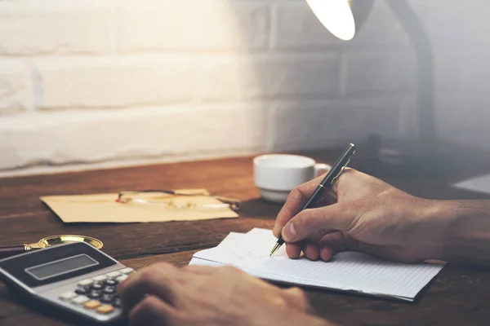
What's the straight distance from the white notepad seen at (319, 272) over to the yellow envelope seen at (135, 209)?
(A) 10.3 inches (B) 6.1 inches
A
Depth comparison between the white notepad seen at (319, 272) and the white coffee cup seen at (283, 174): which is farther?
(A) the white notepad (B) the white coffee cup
B
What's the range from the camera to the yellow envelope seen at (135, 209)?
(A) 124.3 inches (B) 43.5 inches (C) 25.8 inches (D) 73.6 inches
B
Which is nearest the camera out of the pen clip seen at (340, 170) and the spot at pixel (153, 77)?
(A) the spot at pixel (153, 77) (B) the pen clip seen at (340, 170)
B
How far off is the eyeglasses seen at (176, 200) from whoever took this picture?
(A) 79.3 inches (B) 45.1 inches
B
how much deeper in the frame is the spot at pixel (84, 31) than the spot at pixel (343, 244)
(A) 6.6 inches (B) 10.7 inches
B
